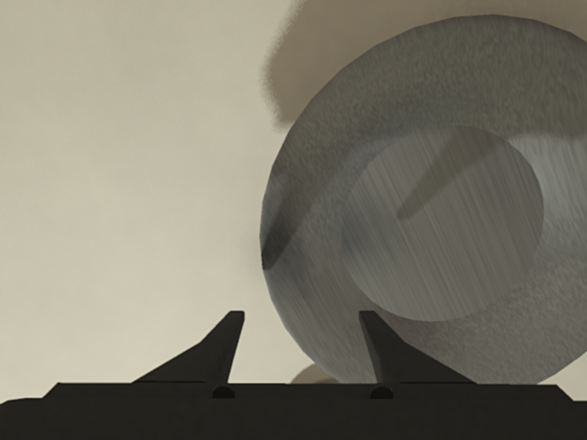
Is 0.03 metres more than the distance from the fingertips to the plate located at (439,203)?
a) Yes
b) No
b
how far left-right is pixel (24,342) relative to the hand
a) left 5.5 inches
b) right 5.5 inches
a
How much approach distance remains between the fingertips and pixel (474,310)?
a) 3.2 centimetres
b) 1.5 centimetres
a
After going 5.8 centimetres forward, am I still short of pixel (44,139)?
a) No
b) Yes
a
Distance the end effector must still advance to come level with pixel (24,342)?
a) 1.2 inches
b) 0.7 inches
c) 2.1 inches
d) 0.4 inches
a
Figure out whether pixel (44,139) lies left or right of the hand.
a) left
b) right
a
